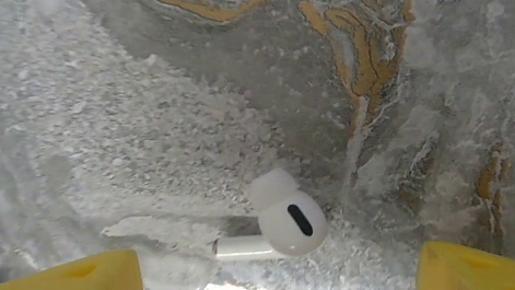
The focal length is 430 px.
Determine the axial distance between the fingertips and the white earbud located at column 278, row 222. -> 0.9 centimeters
